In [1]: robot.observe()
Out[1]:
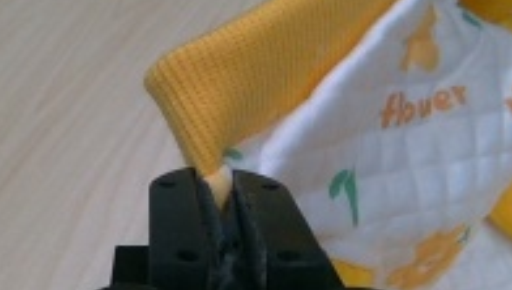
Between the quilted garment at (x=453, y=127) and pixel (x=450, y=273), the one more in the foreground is the quilted garment at (x=453, y=127).
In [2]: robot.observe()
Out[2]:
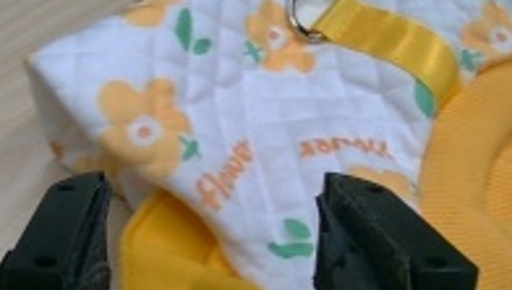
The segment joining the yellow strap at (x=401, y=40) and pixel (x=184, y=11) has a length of 71 mm.
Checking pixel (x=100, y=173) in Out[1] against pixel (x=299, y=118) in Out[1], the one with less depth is pixel (x=299, y=118) in Out[1].
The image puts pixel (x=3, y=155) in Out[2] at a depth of 182 mm.
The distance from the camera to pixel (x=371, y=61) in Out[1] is 132 mm.
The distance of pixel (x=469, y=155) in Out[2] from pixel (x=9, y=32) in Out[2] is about 173 mm.
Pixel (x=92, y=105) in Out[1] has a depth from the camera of 291 mm.
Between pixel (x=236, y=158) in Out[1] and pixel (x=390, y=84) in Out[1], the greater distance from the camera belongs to pixel (x=390, y=84) in Out[1].
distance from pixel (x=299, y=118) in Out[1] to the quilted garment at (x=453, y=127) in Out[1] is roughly 54 mm
